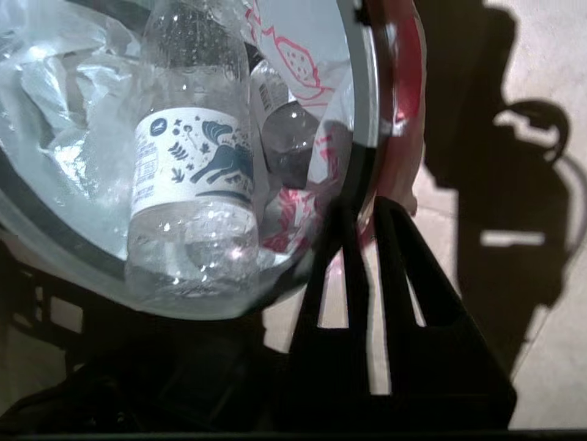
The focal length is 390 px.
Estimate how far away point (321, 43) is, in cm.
17.3
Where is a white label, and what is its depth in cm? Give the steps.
Position in the image: (194, 154)
Opposite edges: (135, 164), (251, 151)
Size in the image = sqrt((251 - 135)^2 + (164 - 151)^2) = 117 px
Physical size: about 5.8 cm
Depth = focal length * physical size / size in the image = 390 * 5.8 / 117 = 19.3 cm
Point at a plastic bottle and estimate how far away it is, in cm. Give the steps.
Position in the image: (191, 270)
Opposite edges: (135, 156), (251, 160)
Size in the image = sqrt((251 - 135)^2 + (160 - 156)^2) = 116 px
Physical size: about 5.8 cm
Depth = focal length * physical size / size in the image = 390 * 5.8 / 116 = 19.5 cm
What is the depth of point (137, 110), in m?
0.202
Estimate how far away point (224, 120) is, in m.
0.195
